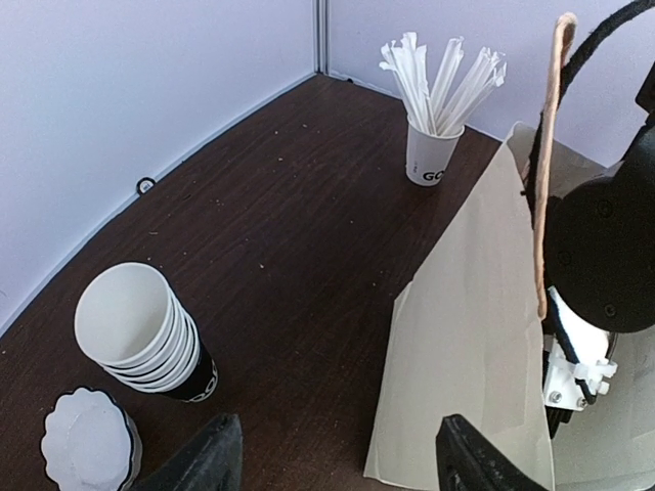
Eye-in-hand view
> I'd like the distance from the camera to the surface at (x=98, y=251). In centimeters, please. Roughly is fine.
around 47 centimeters
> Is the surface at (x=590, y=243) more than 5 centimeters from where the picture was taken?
yes
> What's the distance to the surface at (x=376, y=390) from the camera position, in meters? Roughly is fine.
around 0.36 meters
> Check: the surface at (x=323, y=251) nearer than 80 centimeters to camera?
yes
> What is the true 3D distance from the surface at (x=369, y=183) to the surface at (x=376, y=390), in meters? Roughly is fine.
around 0.33 meters
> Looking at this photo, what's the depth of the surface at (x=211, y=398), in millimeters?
around 353 millimeters
